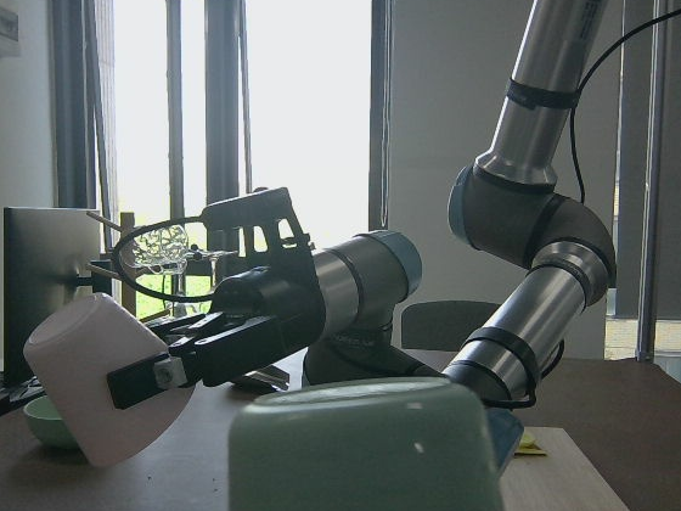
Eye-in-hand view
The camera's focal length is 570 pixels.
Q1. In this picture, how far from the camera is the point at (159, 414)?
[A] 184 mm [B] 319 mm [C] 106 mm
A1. B

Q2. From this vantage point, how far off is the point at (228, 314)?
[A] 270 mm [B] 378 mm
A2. B

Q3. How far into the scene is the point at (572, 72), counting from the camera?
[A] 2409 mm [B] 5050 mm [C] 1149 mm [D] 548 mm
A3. D

